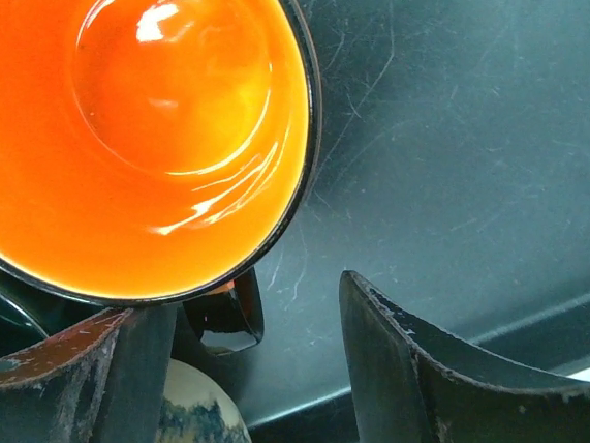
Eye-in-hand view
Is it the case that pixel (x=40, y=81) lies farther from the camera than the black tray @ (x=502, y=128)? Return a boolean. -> false
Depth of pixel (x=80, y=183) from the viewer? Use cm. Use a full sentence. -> Pixel (x=80, y=183) has a depth from the camera of 11.1 cm.
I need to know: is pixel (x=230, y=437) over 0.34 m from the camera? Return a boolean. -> false
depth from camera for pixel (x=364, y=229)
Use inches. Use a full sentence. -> From where the picture was taken, pixel (x=364, y=229) is about 7.7 in away.
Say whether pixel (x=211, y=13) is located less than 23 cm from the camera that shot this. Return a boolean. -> true
